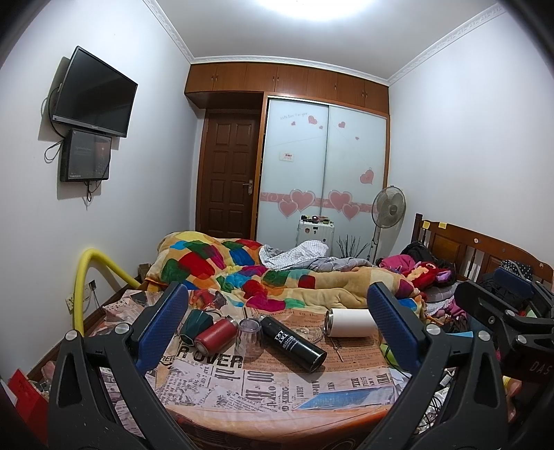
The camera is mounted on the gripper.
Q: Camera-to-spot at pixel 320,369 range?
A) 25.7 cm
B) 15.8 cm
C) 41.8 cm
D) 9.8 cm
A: C
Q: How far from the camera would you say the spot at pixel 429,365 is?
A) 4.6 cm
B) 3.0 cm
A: A
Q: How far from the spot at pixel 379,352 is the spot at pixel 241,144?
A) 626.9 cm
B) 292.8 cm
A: B
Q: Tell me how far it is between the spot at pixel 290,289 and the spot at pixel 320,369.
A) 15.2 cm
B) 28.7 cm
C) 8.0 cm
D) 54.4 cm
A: D
